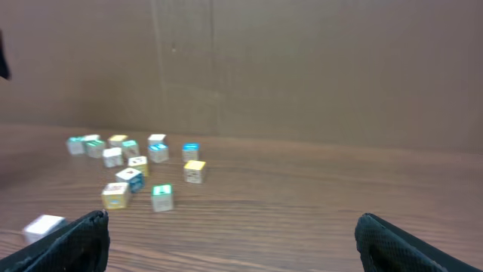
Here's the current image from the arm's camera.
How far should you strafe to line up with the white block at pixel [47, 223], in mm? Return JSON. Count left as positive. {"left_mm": 257}
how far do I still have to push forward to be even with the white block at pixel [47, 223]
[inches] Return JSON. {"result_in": 6.8}
